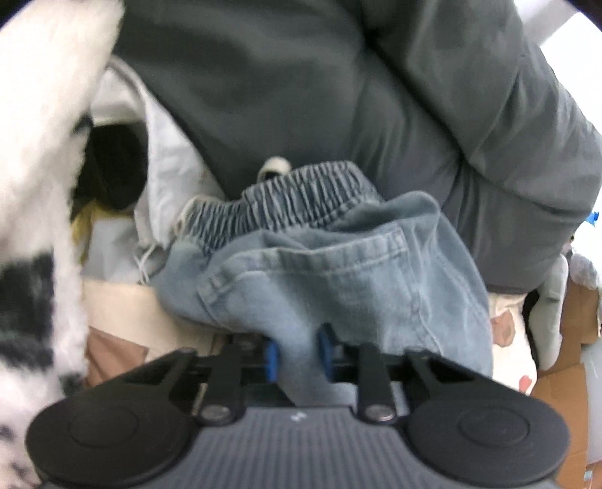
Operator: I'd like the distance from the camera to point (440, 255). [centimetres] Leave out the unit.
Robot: 18.4
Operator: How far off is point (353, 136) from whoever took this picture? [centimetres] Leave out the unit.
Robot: 17.6
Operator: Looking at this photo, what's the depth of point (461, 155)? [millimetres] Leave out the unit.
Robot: 224
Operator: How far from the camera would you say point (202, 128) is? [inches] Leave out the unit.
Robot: 5.7
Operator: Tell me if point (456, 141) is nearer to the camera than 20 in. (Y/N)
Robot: Y
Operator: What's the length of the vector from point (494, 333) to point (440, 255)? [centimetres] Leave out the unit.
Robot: 36.4
